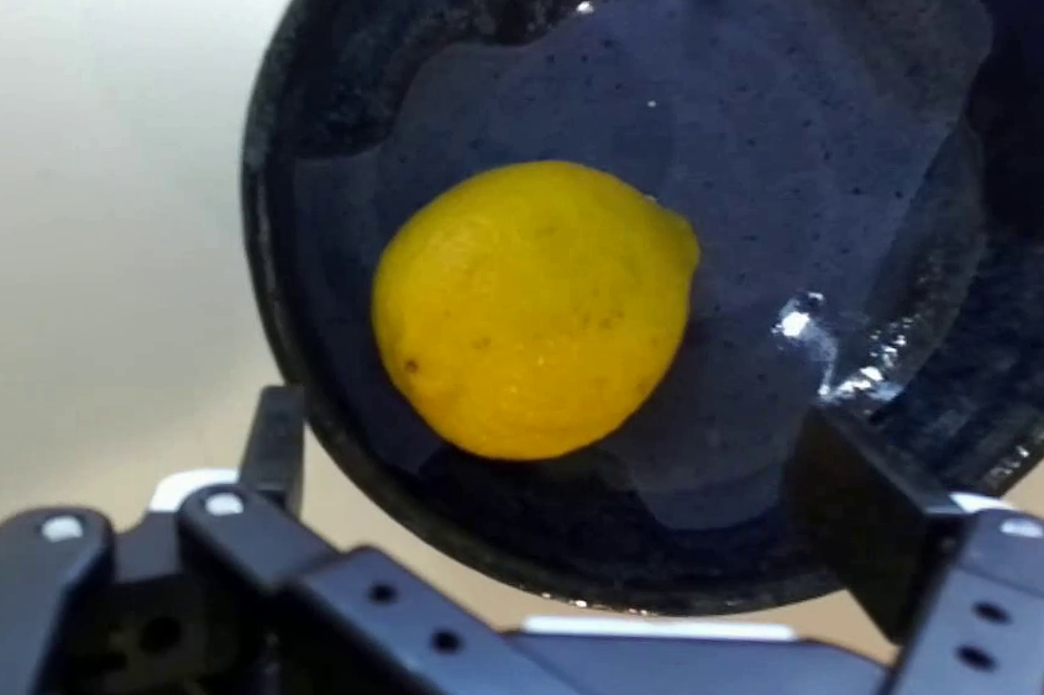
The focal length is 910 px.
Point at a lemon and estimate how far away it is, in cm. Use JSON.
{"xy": [536, 310], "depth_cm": 18.4}
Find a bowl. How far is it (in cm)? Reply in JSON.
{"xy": [838, 120], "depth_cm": 22.9}
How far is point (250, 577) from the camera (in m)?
0.100
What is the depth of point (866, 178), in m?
0.228
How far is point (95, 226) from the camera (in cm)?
25.6
